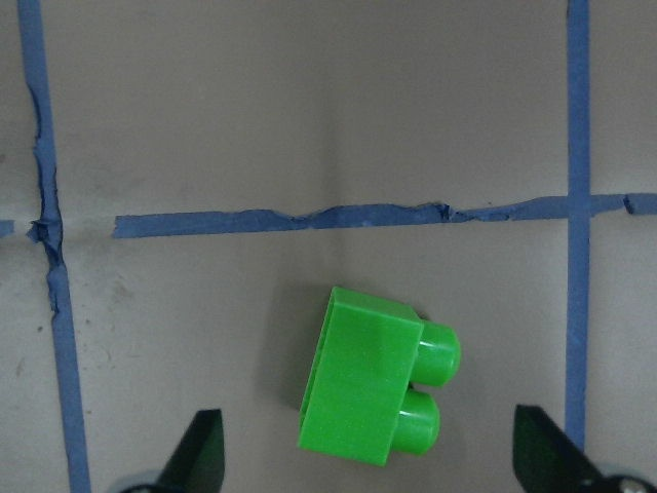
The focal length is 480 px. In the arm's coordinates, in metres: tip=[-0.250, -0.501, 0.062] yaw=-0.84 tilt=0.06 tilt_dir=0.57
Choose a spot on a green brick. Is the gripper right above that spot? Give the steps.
Green brick: at (374, 385)
Going straight down, the gripper lands at: (359, 387)
Gap right in the image ≈ 0.006 m
Gap up in the image ≈ 0.000 m
Image right, in the arm's axes = (cos(yaw), sin(yaw)) = (cos(-0.84), sin(-0.84)) = (0.667, -0.745)
Image up, in the arm's axes = (-sin(yaw), cos(yaw)) = (0.745, 0.667)
Move = gap right · image right + gap up · image up = 0.006 · (0.667, -0.745) + 0.000 · (0.745, 0.667) = (0.004, -0.004) m
Target = tip + move = (-0.250, -0.501) + (0.004, -0.004) = (-0.246, -0.505) m
Distance to move = √(0.004² + (-0.004)²) = 0.006 m
Lined up (within 0.02 m)? 0.006 < 0.02, so yes
